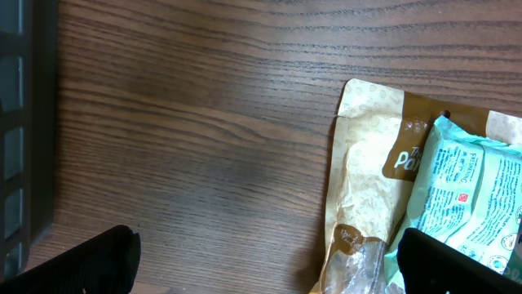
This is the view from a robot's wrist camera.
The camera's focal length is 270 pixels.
the tan snack bag @ [387, 118] offset left or right of the gripper - right by 9 cm
the tan snack bag @ [387, 118] forward distance from tips along the approach axis - 11 cm
lateral move to align with the pale green packet @ [465, 203] - right by 14 cm
the pale green packet @ [465, 203] ahead of fingertips along the approach axis - 7 cm
